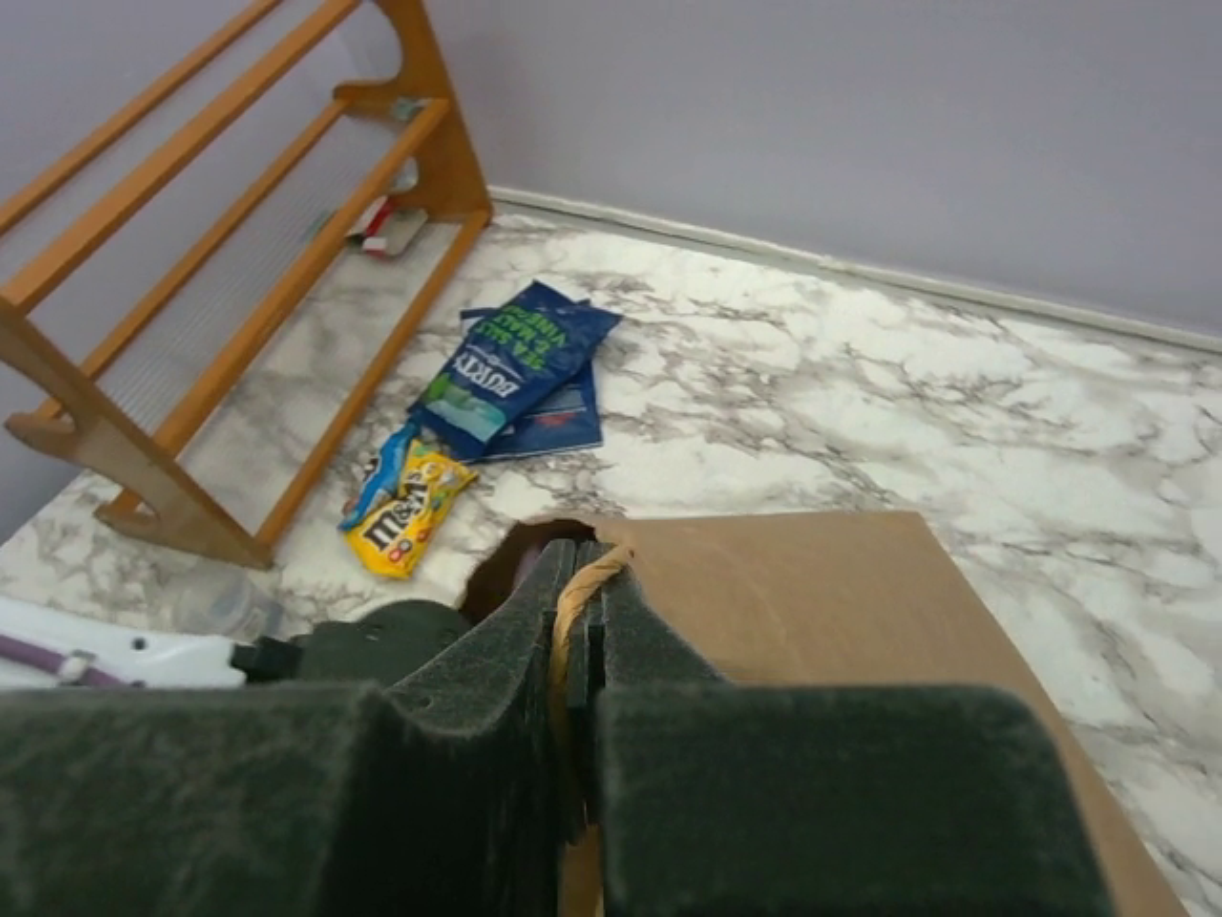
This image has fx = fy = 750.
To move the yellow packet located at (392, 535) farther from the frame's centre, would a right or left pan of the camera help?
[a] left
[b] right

[b]

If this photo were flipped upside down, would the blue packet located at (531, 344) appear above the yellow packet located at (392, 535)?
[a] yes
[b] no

[b]

